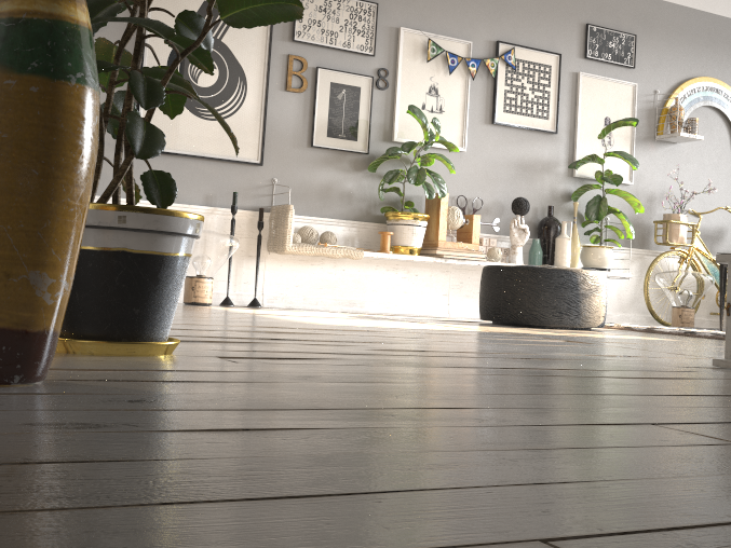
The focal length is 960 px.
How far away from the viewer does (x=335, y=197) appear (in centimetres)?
625

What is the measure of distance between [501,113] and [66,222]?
577 centimetres

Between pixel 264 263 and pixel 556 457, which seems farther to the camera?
pixel 264 263

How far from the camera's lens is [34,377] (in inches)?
52.6

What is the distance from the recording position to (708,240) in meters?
7.80

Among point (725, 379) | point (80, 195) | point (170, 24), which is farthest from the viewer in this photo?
point (170, 24)

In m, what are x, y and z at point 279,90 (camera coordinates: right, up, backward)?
(-0.55, 1.18, -6.06)

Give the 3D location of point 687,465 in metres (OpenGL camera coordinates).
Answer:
(0.34, -0.20, -1.01)

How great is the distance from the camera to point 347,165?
629cm

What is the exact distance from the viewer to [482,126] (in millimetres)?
6766

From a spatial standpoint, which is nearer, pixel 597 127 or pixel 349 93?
pixel 349 93

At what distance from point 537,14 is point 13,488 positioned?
6.76 metres

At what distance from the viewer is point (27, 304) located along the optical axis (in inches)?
51.2

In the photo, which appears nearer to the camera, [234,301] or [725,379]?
[725,379]

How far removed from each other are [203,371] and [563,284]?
3.77 metres

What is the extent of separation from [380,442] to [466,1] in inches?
240

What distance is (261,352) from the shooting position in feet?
7.34

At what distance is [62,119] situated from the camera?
4.25ft

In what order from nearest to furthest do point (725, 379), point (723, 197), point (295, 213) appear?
point (725, 379) < point (295, 213) < point (723, 197)

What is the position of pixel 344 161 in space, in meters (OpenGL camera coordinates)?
(-0.14, 0.75, -6.28)

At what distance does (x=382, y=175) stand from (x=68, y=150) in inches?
203

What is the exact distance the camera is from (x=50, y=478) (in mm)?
765

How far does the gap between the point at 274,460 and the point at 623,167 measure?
6849mm
